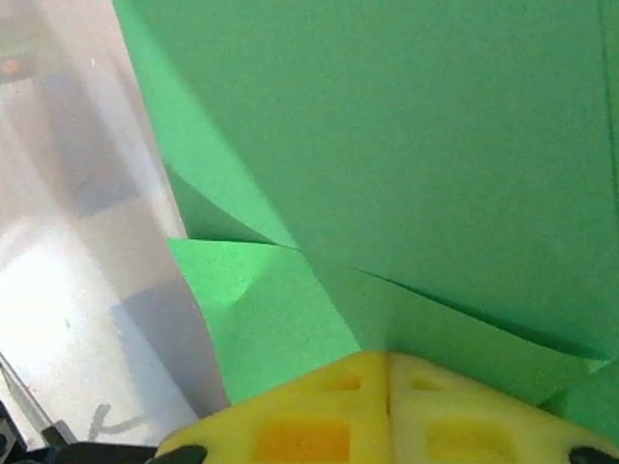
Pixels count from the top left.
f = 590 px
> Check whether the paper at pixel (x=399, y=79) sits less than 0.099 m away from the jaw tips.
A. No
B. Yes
B
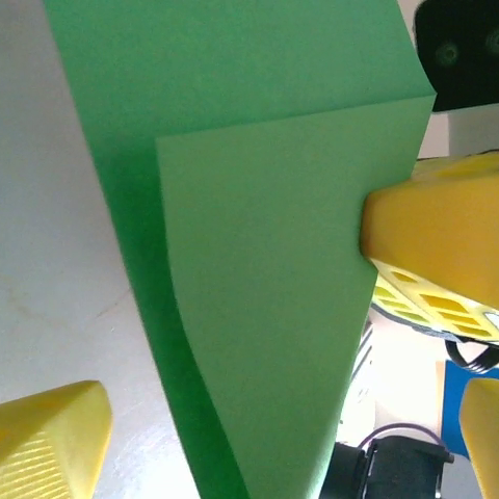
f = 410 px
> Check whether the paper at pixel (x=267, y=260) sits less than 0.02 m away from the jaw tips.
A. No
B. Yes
A
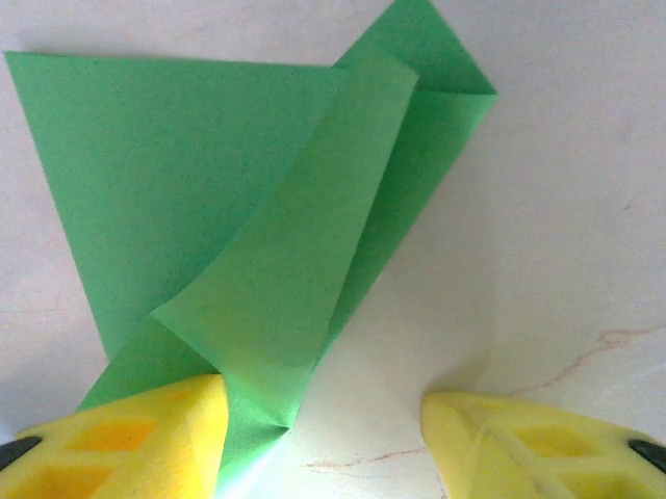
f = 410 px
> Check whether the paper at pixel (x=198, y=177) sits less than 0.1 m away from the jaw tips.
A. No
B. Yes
B
